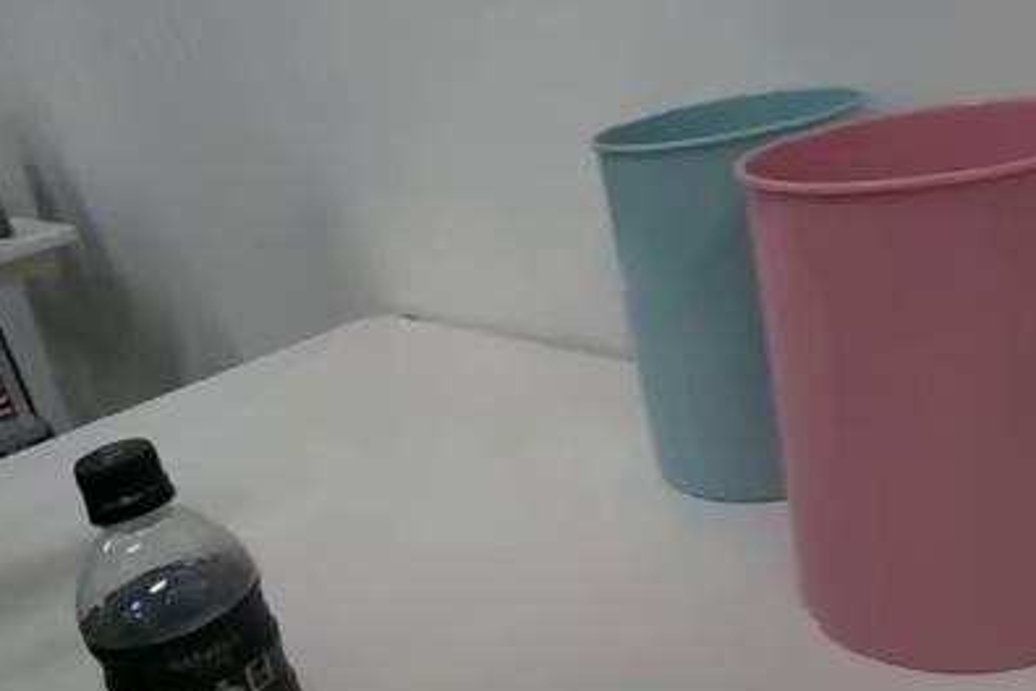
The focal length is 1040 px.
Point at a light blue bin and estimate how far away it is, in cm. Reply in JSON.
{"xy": [676, 205], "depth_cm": 56.8}
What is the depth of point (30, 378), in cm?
328.9
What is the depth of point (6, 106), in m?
2.163
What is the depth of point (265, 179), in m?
1.339
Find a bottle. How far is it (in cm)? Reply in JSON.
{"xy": [173, 619], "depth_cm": 37.6}
